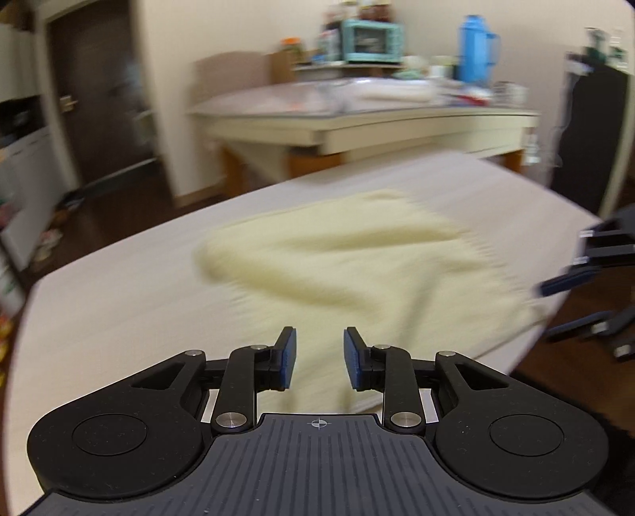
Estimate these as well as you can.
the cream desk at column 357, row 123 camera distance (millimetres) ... 453
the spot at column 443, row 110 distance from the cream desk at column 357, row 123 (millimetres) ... 237
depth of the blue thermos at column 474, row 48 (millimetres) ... 843
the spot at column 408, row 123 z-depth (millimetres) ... 514
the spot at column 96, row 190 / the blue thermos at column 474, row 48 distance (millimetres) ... 3360
